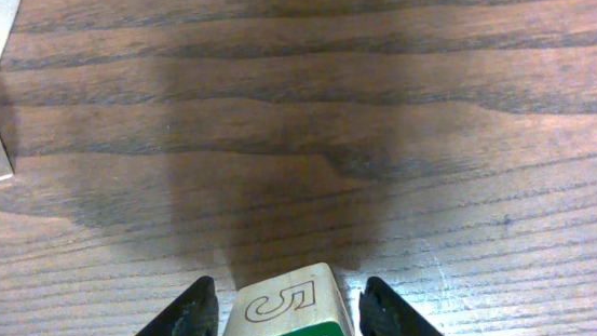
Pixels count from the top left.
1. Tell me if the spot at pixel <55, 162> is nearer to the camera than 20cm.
yes
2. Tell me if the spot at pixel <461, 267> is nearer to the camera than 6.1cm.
no
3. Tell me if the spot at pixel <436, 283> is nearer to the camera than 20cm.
yes
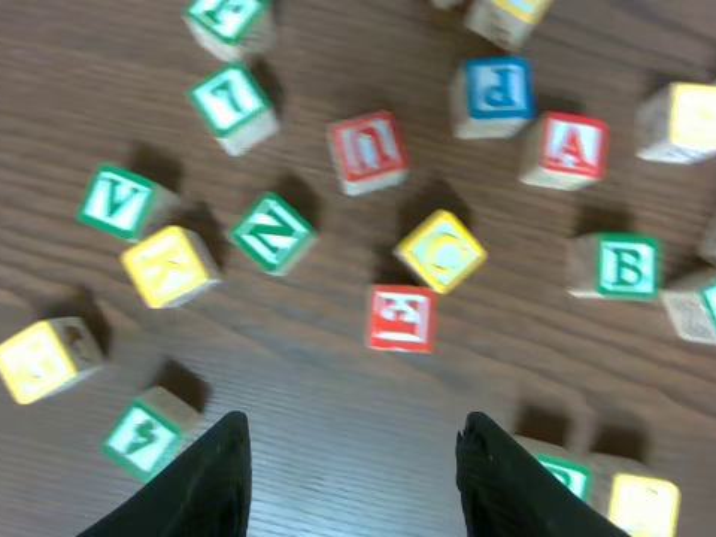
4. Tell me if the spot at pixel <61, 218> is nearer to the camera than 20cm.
no
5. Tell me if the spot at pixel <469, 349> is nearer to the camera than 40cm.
yes
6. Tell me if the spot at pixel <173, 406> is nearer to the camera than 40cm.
yes
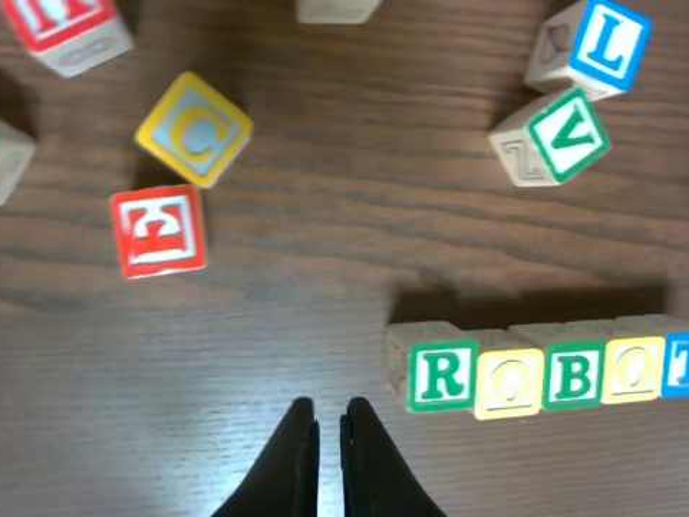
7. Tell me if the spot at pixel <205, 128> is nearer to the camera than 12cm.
no
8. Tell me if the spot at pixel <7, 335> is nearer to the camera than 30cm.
yes
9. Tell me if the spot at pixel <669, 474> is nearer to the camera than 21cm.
no
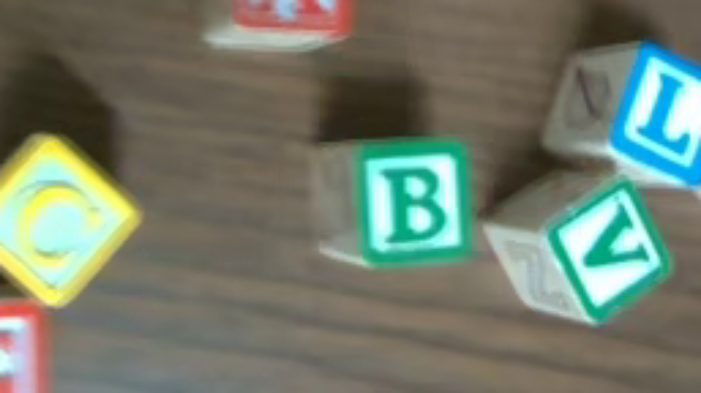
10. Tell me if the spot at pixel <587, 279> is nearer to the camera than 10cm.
no
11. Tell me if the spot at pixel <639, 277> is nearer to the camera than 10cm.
no
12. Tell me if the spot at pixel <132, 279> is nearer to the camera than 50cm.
yes
